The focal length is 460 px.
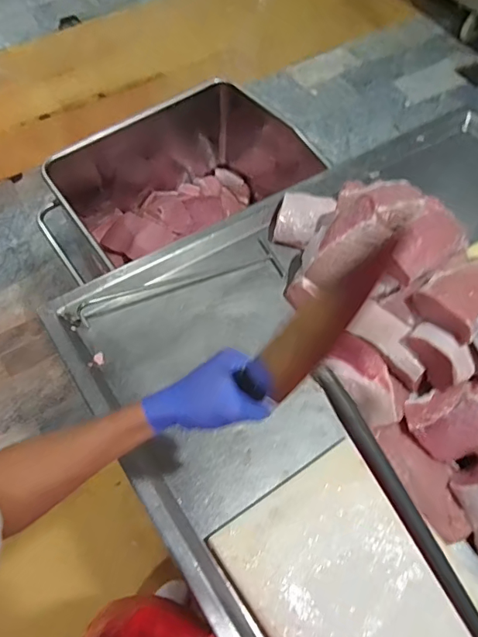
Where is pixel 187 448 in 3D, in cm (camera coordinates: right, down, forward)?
(-8.6, 21.7, 75.2)

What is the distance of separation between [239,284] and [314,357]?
21.6 centimetres

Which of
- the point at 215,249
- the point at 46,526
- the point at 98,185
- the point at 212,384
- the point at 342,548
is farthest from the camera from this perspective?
the point at 98,185

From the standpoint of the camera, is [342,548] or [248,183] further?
[248,183]

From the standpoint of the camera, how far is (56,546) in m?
1.216

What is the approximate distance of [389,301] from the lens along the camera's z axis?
81.7 cm

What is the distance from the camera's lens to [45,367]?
5.418ft

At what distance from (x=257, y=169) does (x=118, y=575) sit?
1.370m

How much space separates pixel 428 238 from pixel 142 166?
109.8 cm

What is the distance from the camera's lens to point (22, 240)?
190.7 centimetres

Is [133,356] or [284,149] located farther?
[284,149]

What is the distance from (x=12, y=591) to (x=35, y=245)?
1.318 m

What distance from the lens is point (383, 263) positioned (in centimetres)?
79.8

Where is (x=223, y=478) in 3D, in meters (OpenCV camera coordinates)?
(-0.026, 0.263, 0.736)

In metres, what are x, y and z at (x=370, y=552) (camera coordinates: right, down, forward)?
(0.194, 0.346, 0.666)

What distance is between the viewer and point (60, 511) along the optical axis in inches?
49.68

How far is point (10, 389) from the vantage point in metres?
1.599

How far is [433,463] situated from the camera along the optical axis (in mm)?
736

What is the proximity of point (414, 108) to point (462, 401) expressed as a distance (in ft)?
6.609

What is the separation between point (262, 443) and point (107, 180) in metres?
1.146

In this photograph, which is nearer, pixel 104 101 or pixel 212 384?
pixel 212 384

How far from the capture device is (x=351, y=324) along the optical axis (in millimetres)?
802

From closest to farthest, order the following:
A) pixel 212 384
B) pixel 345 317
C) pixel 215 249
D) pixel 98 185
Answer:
pixel 212 384
pixel 345 317
pixel 215 249
pixel 98 185
